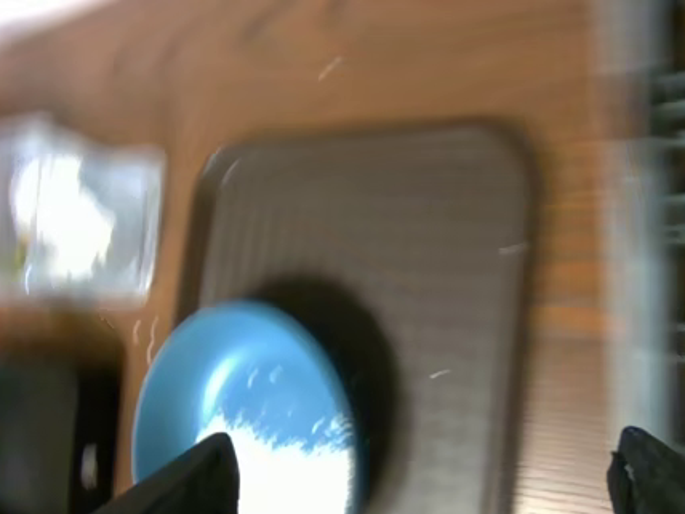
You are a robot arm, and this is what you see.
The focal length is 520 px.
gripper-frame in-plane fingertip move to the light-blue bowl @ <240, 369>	137 millimeters to the left and 152 millimeters down
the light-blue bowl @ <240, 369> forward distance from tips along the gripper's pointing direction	263 millimeters
